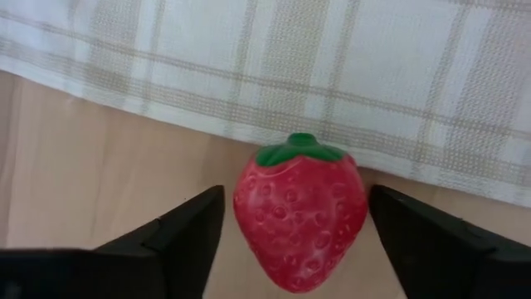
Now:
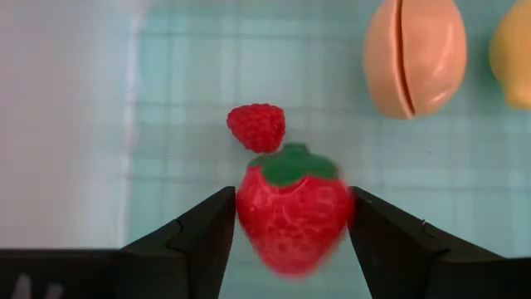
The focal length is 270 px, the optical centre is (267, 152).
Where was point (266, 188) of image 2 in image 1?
moved
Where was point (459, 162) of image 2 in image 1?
out of view
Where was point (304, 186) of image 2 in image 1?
moved
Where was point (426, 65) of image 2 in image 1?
out of view
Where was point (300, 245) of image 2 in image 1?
moved
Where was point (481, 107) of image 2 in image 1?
out of view
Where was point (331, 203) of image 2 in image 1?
moved
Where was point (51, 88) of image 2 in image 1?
out of view
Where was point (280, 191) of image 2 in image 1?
moved
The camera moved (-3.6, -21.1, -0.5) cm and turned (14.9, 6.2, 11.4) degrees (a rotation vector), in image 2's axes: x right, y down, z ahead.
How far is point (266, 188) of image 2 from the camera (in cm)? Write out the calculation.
Same point in image 1: it moved, so can't triangulate
Depth: about 8.8 cm
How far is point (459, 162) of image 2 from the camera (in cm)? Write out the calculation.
Same point in image 1: out of view, so can't triangulate
Depth: about 13.3 cm
